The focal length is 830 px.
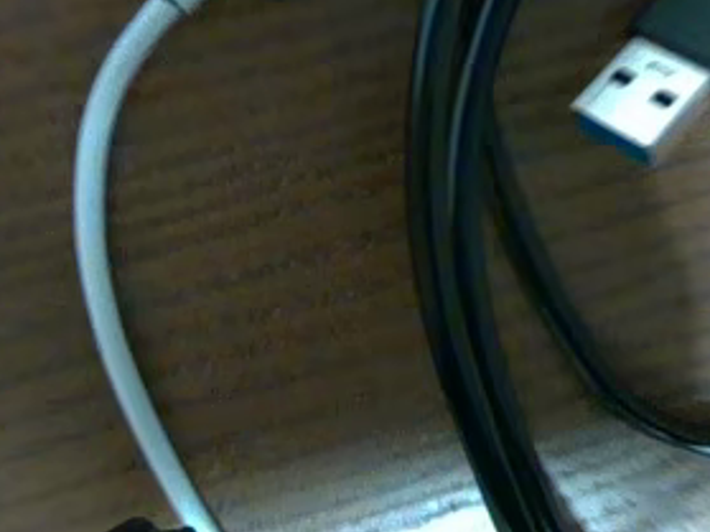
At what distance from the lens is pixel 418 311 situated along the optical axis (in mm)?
107

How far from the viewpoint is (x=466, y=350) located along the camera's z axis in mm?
104

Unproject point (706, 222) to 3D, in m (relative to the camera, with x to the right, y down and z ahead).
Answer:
(0.048, -0.006, 0.106)

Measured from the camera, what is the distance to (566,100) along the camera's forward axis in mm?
104

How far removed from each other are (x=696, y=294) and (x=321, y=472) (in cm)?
5.6

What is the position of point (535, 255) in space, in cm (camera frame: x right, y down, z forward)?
(2.4, -0.1, 10.5)

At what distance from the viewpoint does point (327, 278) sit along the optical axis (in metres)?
0.106

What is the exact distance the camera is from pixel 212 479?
0.110 metres

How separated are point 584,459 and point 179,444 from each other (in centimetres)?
5.3

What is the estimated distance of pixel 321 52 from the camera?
10.2cm

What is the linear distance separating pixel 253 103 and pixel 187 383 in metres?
0.036

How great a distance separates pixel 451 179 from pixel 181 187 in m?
0.032

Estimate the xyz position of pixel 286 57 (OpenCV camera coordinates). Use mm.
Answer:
(-8, -25, 102)

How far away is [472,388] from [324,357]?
19mm

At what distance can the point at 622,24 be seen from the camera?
0.336 feet

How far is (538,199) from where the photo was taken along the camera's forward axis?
0.105 metres

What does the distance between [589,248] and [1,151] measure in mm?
72

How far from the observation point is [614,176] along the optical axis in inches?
4.14
